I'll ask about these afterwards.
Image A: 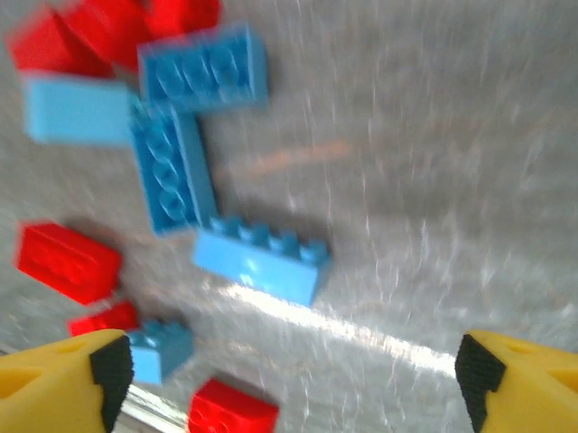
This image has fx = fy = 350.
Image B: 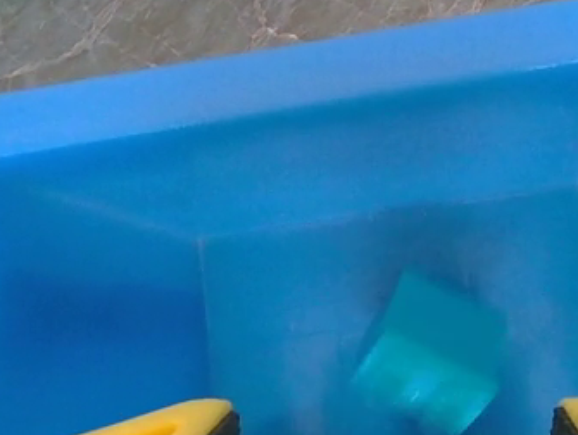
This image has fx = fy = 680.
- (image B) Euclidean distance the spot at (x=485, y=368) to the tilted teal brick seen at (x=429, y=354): 0.016 meters
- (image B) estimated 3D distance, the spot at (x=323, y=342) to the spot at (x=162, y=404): 0.052 meters
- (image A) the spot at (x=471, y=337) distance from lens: 0.087 meters
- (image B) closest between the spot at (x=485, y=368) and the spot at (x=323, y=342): the spot at (x=485, y=368)
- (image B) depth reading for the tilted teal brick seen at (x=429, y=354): 0.169 meters
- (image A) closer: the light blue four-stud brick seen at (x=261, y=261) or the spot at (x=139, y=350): the light blue four-stud brick seen at (x=261, y=261)
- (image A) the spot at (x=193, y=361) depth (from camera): 0.219 meters
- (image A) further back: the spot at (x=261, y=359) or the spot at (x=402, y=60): the spot at (x=261, y=359)
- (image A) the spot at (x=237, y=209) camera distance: 0.201 meters
